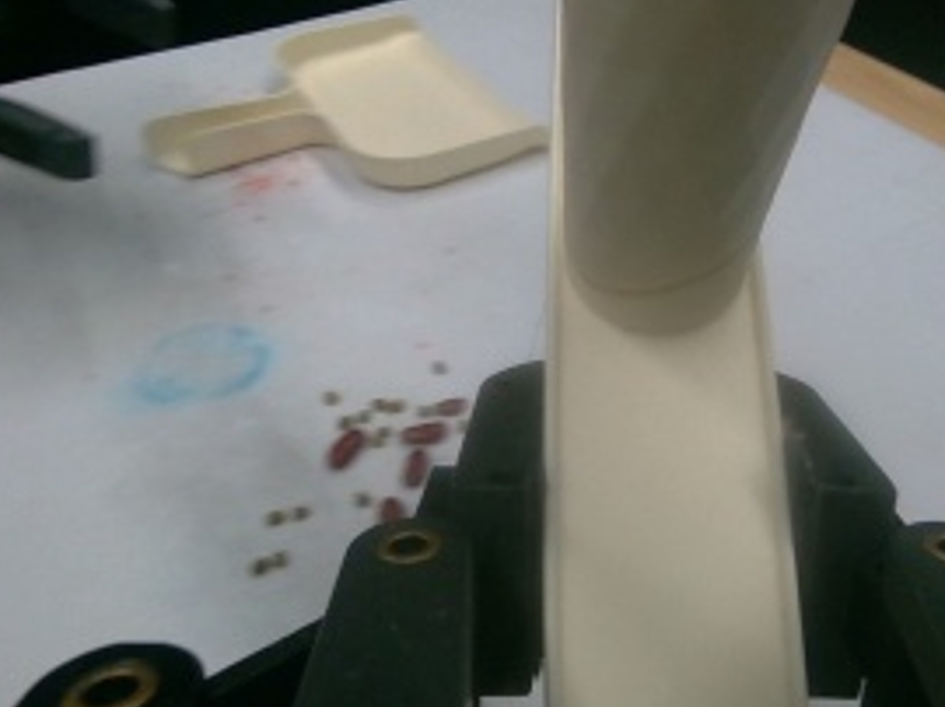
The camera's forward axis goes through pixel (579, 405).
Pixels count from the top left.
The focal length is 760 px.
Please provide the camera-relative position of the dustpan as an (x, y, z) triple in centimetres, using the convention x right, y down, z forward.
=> (-11.5, -17.9, 44.5)
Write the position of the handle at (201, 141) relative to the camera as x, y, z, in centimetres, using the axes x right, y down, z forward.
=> (-18.9, -13.2, 37.8)
